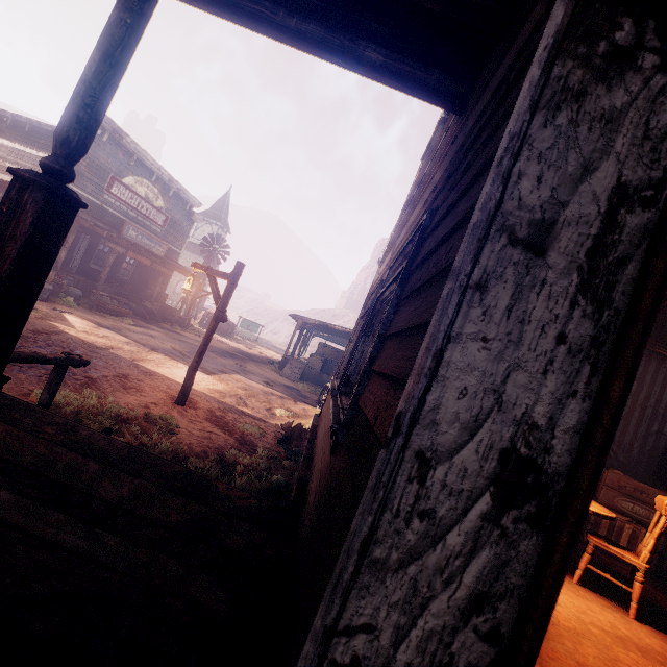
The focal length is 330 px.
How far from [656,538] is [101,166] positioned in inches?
922

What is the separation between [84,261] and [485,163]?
74.2 feet

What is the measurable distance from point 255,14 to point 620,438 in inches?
346

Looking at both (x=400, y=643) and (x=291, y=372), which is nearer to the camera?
(x=400, y=643)

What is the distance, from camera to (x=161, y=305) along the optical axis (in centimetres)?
2255

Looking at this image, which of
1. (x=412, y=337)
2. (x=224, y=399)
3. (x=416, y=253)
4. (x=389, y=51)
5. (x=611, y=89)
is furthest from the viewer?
(x=224, y=399)

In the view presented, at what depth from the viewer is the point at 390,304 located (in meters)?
2.07

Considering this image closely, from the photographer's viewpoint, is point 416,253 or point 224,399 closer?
point 416,253

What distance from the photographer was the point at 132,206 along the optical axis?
19953mm

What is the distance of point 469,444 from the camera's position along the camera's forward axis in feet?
1.71

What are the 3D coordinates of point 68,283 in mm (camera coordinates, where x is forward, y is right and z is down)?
(15320, -12184, -2274)

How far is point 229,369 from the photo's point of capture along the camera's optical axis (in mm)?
14375

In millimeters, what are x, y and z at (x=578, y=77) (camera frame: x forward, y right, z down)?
(559, 411, -429)

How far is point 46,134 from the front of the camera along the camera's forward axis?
15781mm

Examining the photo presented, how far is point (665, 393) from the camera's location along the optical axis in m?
6.67

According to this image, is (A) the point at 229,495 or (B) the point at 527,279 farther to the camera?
(A) the point at 229,495

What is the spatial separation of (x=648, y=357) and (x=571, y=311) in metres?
8.59

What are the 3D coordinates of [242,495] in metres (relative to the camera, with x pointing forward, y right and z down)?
(2.60, -0.71, 1.26)

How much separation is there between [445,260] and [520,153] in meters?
0.69

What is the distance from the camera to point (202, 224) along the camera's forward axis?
4800 centimetres

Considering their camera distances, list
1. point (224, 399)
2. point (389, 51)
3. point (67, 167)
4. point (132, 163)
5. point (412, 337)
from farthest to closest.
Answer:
point (132, 163) > point (224, 399) > point (389, 51) > point (67, 167) > point (412, 337)

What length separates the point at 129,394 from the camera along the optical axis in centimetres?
669

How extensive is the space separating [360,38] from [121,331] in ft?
43.7
